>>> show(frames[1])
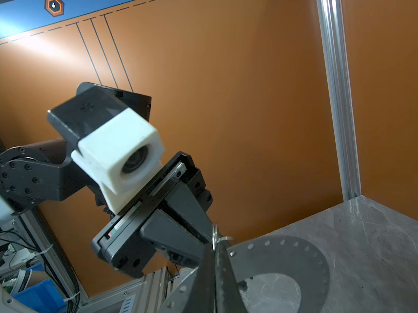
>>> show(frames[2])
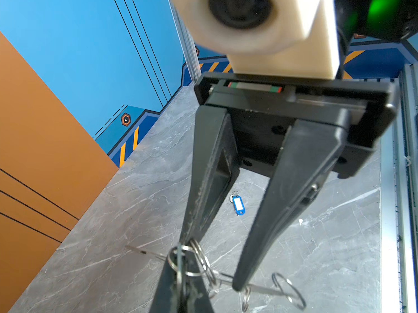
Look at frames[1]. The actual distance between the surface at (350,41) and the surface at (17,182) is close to 77 centimeters.
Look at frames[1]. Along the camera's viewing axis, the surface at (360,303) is 36 centimeters out.
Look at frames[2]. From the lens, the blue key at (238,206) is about 47 centimeters away.
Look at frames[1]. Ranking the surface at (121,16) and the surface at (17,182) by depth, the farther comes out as the surface at (121,16).
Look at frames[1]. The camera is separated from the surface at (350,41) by 50 centimeters.
